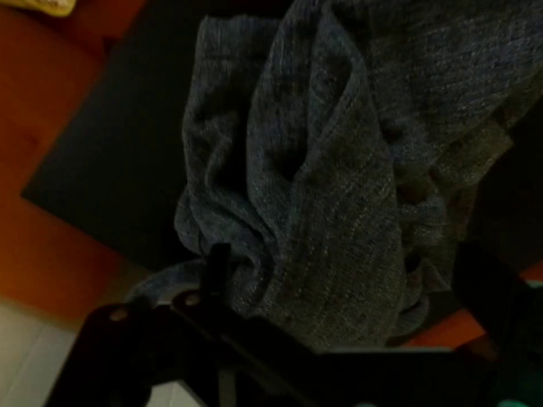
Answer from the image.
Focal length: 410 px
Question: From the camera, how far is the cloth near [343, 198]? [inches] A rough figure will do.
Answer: Estimated at 15 in.

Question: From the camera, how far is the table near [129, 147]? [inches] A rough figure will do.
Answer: Estimated at 18 in.

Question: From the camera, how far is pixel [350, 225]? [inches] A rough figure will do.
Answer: Estimated at 15 in.

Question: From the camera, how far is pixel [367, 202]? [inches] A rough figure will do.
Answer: Estimated at 15 in.

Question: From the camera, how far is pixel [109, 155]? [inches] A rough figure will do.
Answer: Estimated at 18 in.

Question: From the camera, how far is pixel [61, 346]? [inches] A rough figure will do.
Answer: Estimated at 27 in.

